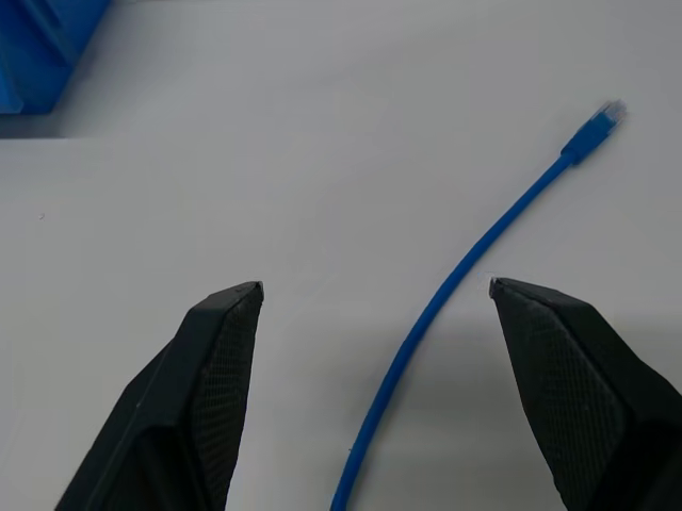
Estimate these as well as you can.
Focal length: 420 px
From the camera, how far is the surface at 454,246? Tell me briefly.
Looks like 157mm.
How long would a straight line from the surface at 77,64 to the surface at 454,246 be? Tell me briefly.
Somewhere around 240mm.
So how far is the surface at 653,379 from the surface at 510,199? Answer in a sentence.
It comes to 111mm.
